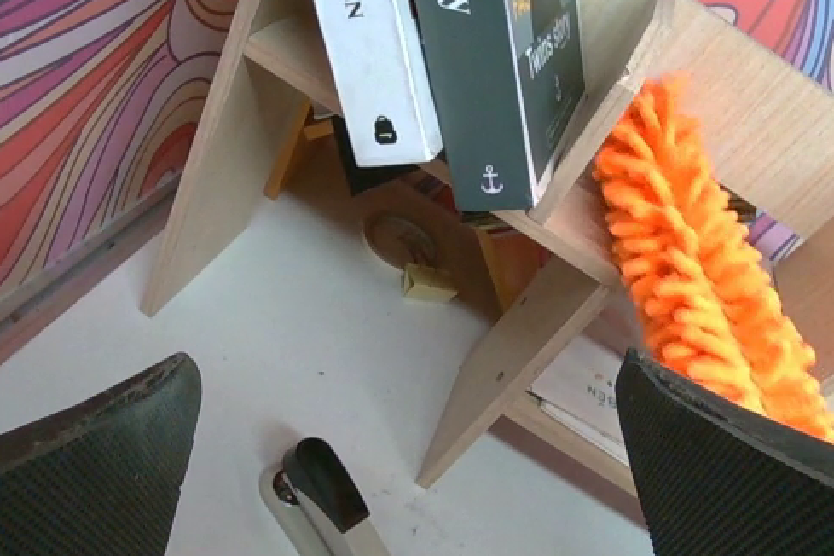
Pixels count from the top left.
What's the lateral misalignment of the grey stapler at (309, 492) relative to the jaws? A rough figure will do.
left 0.06 meters

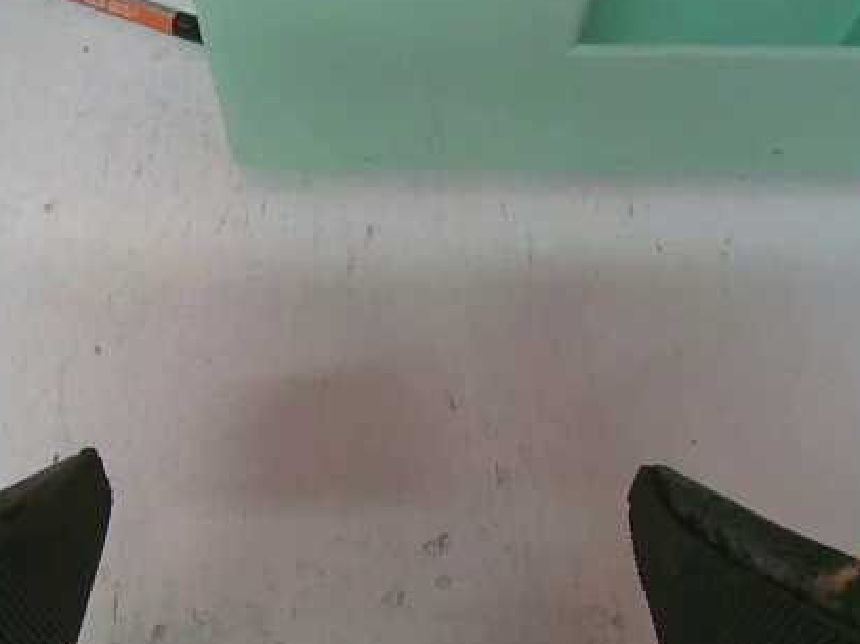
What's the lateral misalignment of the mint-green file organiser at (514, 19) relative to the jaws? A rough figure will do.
right 0.03 meters

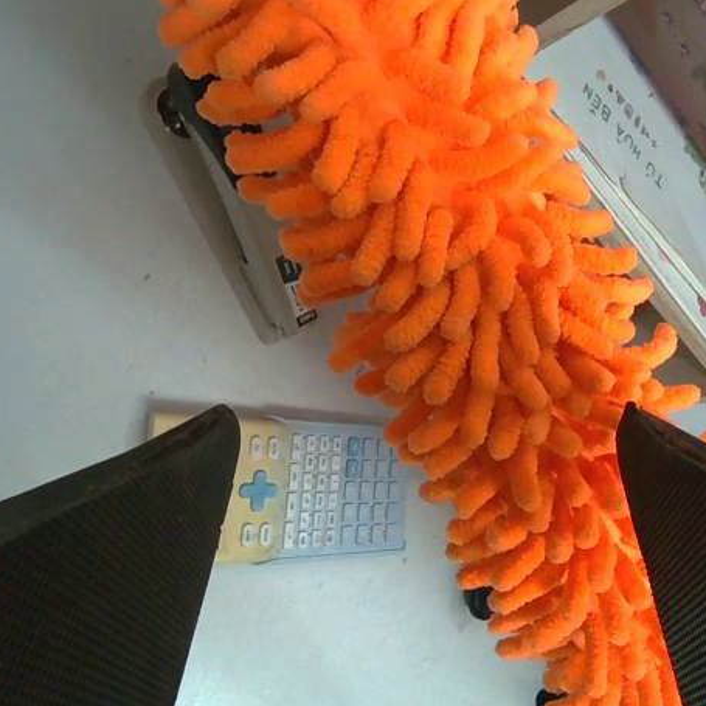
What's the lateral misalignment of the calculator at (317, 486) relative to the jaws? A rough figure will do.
left 0.06 meters

